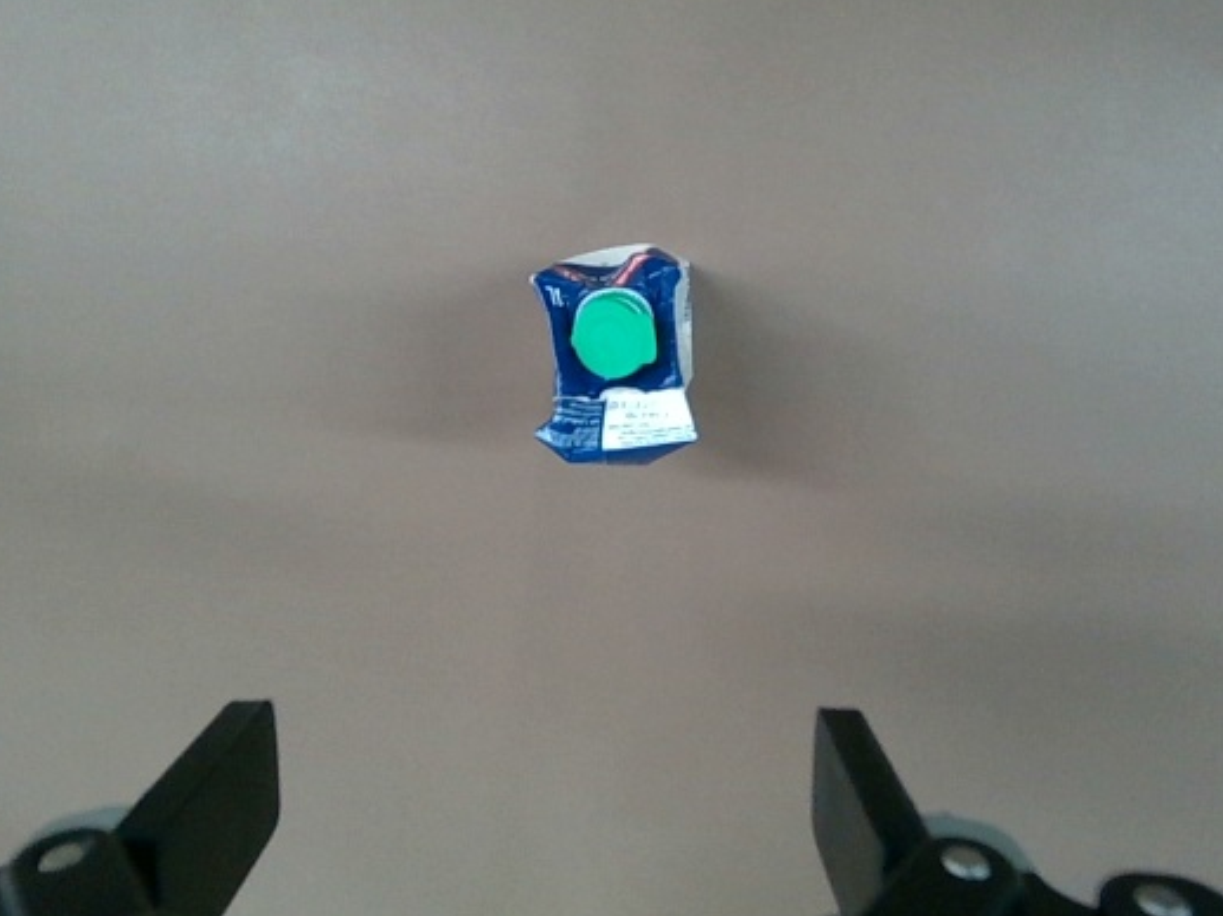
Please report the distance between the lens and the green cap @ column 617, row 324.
The depth of the green cap @ column 617, row 324 is 344 mm.
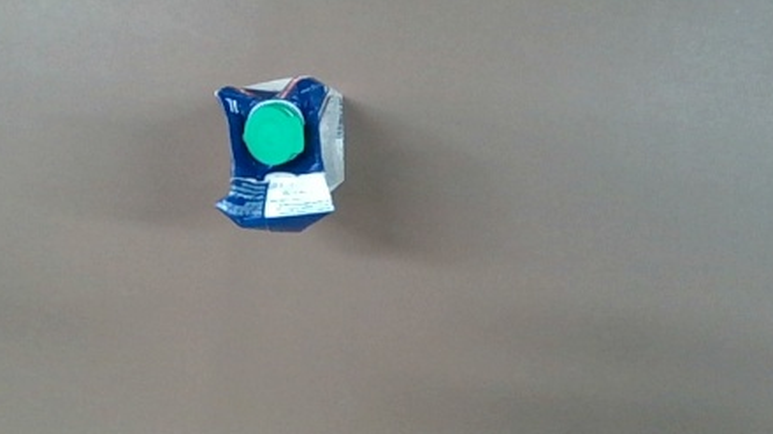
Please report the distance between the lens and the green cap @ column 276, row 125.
The depth of the green cap @ column 276, row 125 is 351 mm.
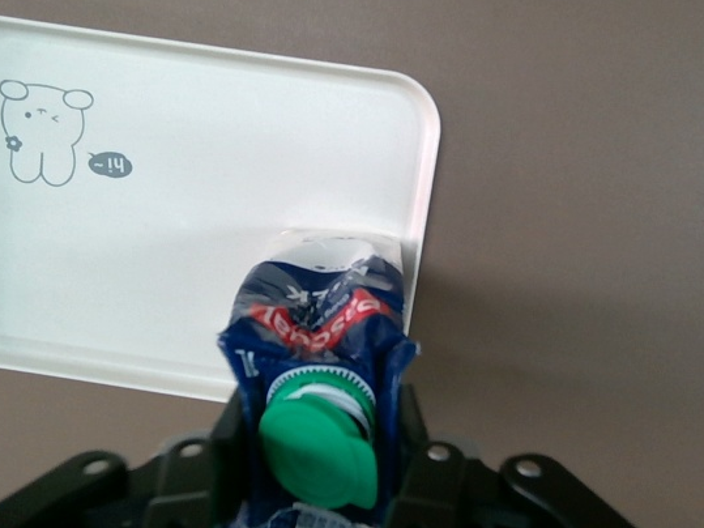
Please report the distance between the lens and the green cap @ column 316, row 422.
The depth of the green cap @ column 316, row 422 is 125 mm.
